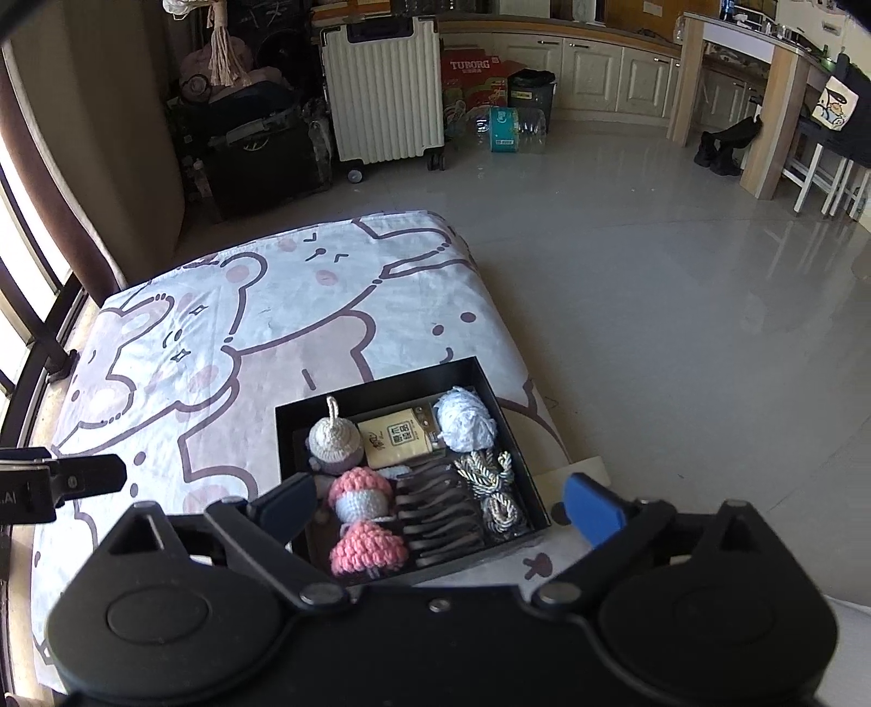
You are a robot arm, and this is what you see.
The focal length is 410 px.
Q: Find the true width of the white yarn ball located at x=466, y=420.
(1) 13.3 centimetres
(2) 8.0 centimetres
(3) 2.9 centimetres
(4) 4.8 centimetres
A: 4
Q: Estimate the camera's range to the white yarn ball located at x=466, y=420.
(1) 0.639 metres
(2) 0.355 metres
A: 2
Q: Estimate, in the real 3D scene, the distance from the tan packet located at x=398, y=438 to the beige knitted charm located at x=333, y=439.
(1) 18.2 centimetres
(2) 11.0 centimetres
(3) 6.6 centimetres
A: 3
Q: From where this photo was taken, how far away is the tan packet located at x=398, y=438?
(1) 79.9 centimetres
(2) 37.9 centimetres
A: 2
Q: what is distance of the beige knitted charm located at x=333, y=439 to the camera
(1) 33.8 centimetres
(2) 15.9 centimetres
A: 1
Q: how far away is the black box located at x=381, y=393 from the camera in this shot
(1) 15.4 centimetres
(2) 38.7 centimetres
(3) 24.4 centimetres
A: 2
